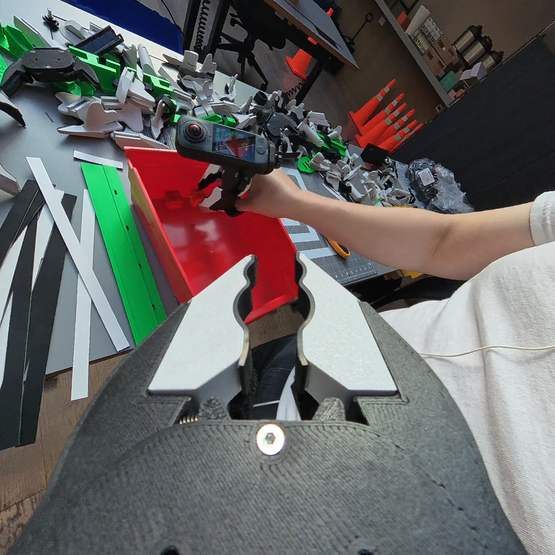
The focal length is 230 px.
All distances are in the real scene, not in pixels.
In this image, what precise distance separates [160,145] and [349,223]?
16.05 inches

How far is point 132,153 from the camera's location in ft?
1.088

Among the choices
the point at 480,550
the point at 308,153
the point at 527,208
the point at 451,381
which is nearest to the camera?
the point at 480,550

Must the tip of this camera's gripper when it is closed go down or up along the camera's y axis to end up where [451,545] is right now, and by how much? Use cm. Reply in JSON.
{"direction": "down", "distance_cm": 5.7}

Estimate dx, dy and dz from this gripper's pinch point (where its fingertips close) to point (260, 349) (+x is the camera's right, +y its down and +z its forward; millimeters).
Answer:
(-49, 218, 505)

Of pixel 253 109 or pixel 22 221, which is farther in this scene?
pixel 253 109

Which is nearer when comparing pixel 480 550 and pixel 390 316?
pixel 480 550

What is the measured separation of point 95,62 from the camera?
0.430m

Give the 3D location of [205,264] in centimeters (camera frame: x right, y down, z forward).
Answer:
(-13.2, -2.4, 43.1)

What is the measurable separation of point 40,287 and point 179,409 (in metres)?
0.361

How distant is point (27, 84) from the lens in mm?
387

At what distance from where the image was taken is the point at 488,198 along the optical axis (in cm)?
249.8

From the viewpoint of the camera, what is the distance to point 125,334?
32.4 cm

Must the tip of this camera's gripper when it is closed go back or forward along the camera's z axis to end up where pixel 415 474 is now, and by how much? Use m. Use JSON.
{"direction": "back", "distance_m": 0.108}

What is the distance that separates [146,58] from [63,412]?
1100mm

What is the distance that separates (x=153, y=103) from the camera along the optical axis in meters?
0.466

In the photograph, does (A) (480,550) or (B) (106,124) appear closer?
(A) (480,550)

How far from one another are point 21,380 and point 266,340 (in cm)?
115.1

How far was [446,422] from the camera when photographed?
0.056 m

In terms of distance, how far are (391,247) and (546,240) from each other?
16.6 centimetres

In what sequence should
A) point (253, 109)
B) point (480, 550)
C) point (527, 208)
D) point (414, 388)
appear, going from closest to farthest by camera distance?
point (480, 550)
point (414, 388)
point (527, 208)
point (253, 109)

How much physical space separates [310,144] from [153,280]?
2.197 ft

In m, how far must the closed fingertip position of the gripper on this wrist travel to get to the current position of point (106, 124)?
0.486

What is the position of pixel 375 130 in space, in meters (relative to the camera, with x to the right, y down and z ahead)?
(1.445, -2.162, 3.418)

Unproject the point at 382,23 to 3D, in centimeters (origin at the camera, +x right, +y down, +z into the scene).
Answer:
(159.9, -386.5, 354.4)

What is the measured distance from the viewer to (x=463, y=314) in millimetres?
265

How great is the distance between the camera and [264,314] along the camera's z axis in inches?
16.05
